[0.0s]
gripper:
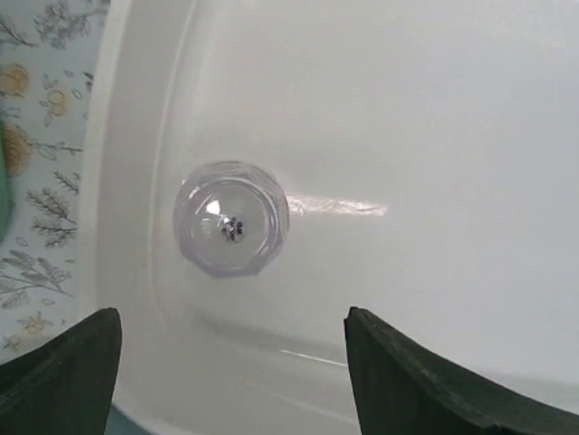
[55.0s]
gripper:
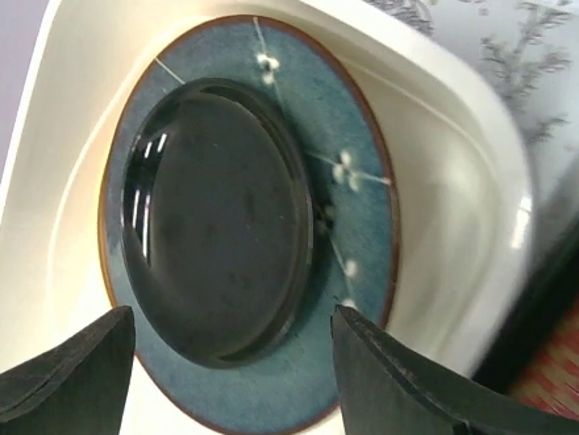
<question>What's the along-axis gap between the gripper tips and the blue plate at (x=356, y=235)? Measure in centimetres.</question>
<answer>The forward distance from the fingertips along the tool axis to the blue plate at (x=356, y=235) is 6.6cm.</answer>
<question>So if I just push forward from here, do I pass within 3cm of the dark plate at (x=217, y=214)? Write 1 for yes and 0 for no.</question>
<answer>0</answer>
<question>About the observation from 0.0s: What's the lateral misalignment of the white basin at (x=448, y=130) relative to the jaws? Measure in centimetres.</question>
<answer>The sideways correction needed to align the end effector with the white basin at (x=448, y=130) is 11.6cm right.</answer>
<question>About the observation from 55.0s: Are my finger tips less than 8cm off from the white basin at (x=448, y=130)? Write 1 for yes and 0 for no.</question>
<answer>0</answer>
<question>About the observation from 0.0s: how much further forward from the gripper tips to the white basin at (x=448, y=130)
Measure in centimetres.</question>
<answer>Along the gripper's pointing direction, the white basin at (x=448, y=130) lies ahead of the fingertips by 15.2cm.</answer>
